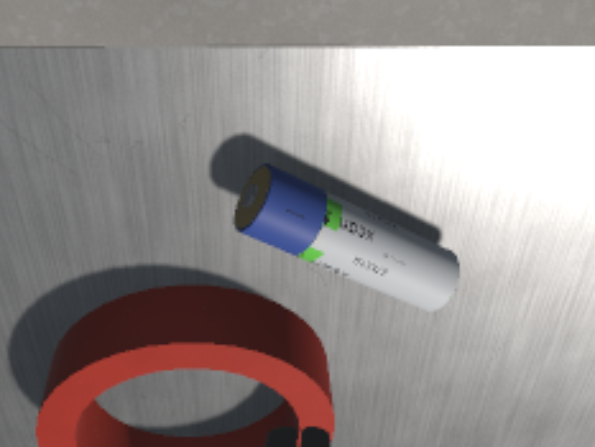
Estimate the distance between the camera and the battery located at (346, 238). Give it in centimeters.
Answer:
about 20.4 centimeters
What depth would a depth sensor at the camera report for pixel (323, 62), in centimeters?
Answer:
about 18.6 centimeters
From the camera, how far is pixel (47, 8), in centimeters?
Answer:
about 17.2 centimeters
